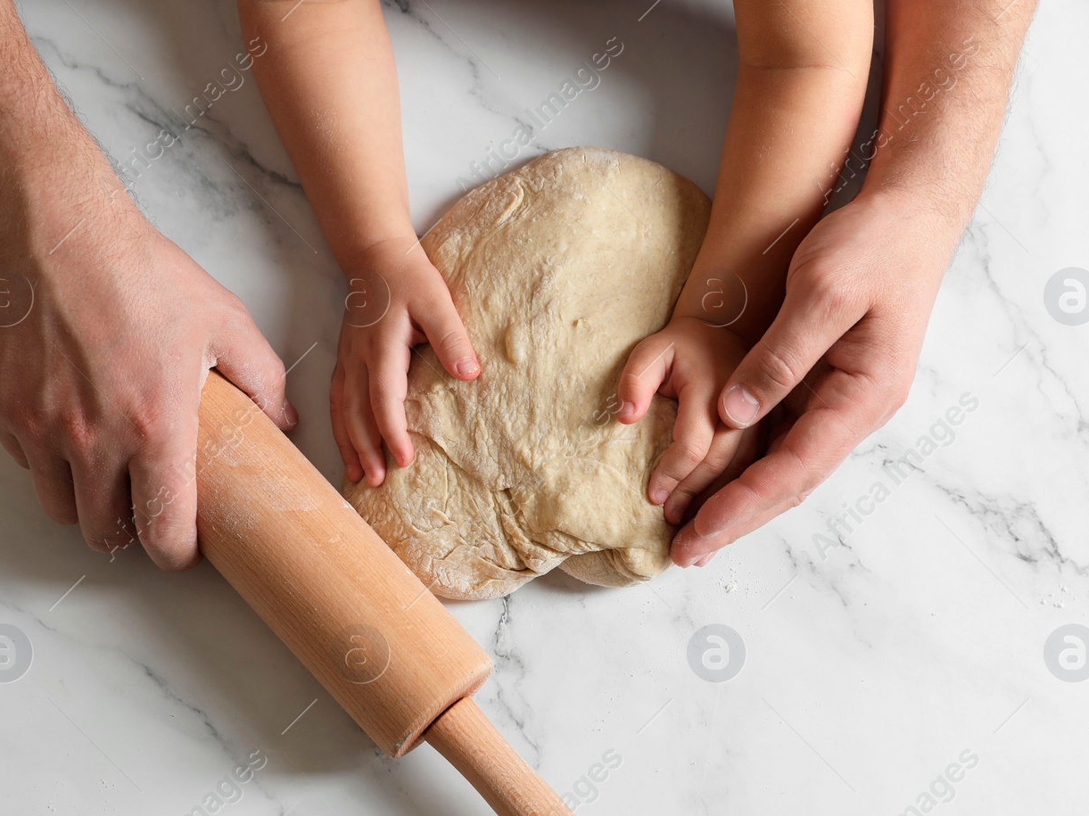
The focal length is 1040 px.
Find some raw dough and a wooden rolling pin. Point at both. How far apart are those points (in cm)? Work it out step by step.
Raw dough: at (542, 380), depth ~ 44.5 cm
Wooden rolling pin: at (357, 613), depth ~ 40.8 cm
Difference in the image plane ~ 11.9 cm
Depth difference = 44.5 - 40.8 = 3.7 cm
Distance = sqrt(difference in the image plane**2 + depth difference**2) = sqrt(11.9**2 + 3.7**2) = 12.5 cm
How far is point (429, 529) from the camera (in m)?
0.457
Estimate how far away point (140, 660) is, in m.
0.476
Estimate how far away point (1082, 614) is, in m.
0.518
